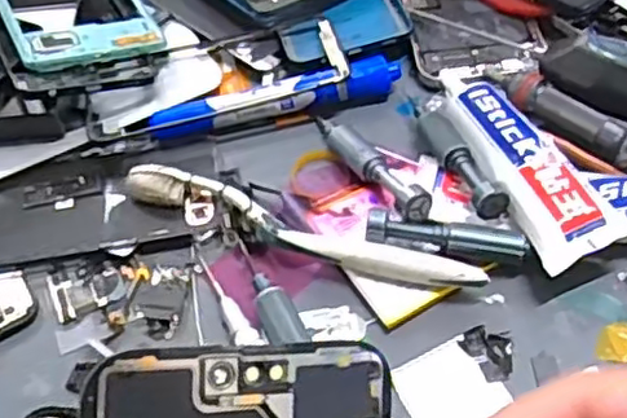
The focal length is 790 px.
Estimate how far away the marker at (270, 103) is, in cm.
42.6
